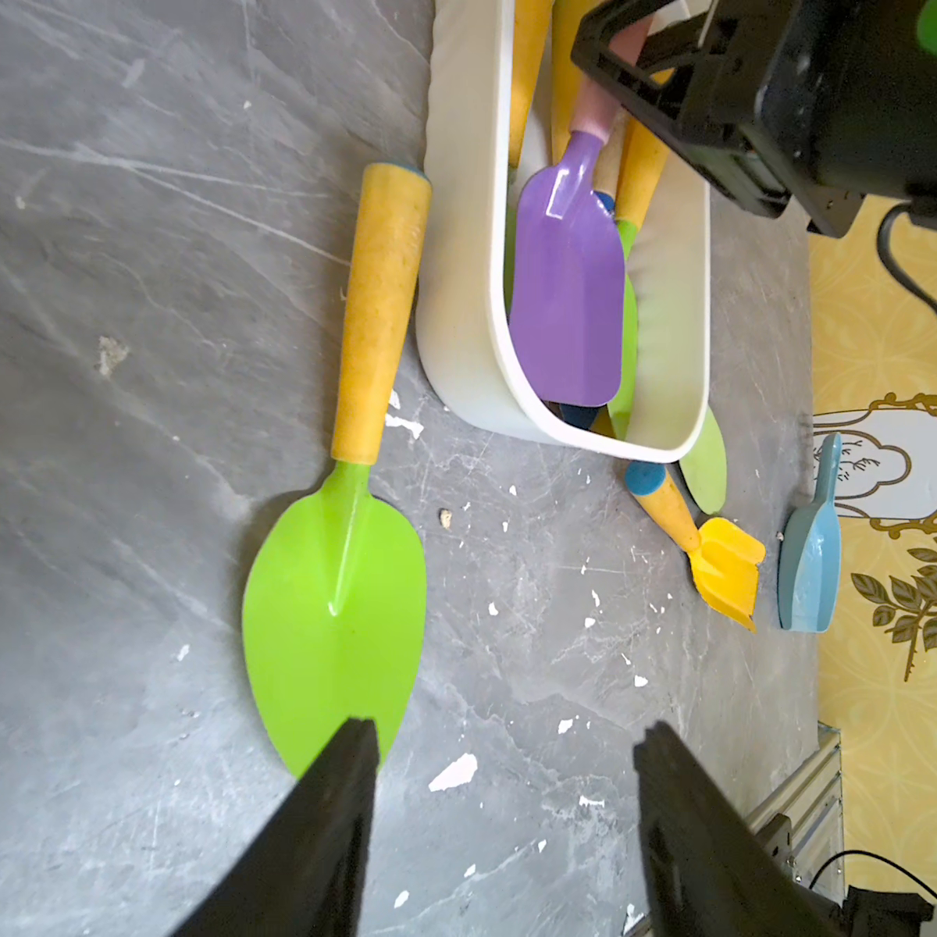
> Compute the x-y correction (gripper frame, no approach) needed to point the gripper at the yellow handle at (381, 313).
left by 3.9 cm, then up by 4.6 cm
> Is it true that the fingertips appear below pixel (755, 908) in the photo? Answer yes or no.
no
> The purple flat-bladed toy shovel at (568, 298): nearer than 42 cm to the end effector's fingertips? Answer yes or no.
yes
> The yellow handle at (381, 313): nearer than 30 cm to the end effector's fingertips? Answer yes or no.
yes
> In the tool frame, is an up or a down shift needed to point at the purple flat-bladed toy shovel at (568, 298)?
up
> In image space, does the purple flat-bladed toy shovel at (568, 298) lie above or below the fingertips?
above
